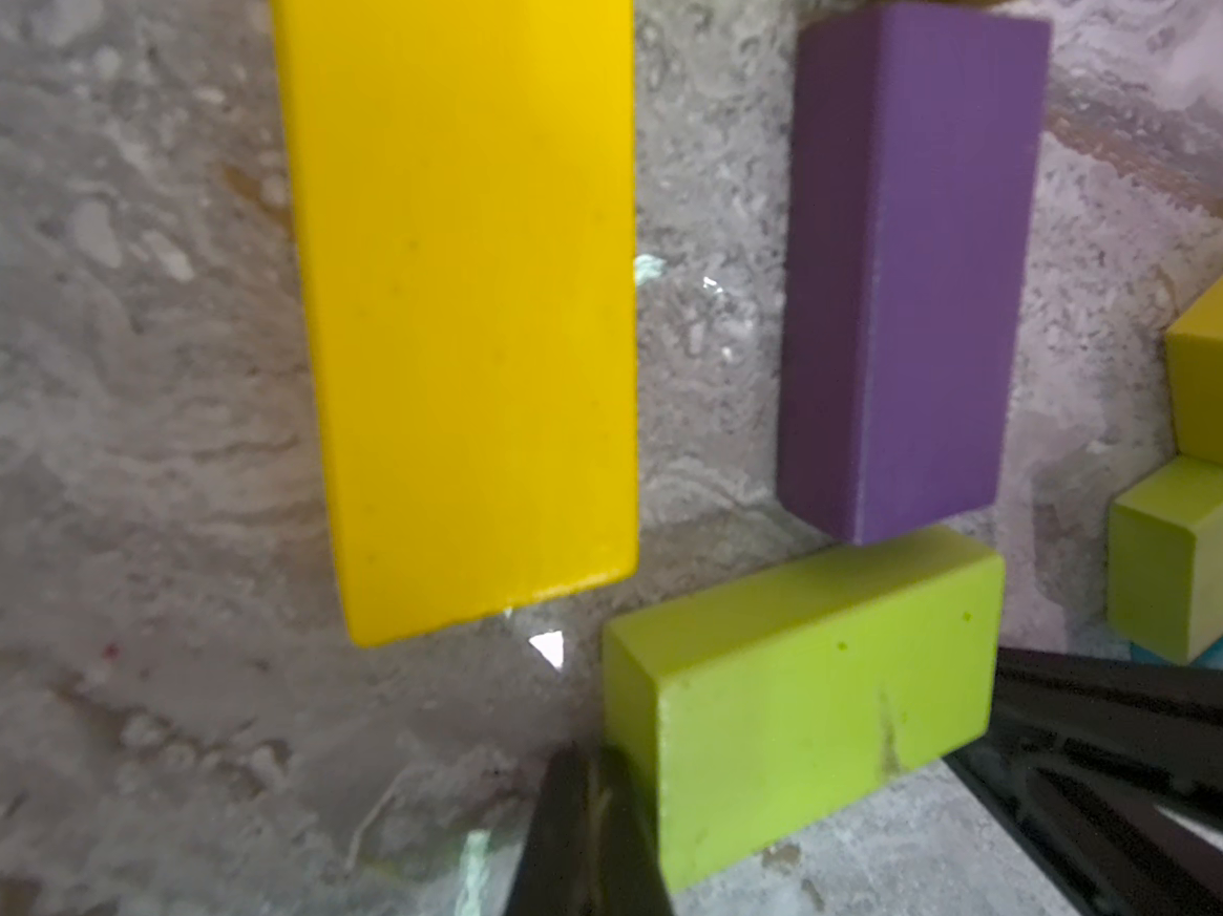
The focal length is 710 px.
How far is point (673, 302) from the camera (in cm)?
8.9
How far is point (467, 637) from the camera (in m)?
0.09
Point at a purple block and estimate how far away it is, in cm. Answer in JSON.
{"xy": [921, 80], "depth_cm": 7.9}
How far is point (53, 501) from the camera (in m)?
0.07
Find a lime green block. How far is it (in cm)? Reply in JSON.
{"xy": [787, 687], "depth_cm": 9.0}
